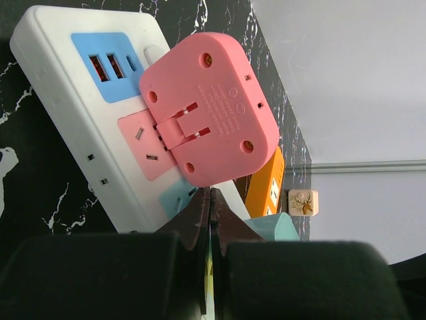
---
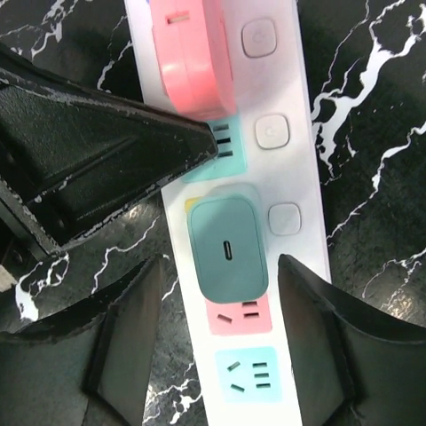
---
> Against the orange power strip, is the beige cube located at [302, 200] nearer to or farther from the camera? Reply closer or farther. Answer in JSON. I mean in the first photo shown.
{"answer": "farther"}
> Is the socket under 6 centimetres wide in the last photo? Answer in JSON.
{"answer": true}
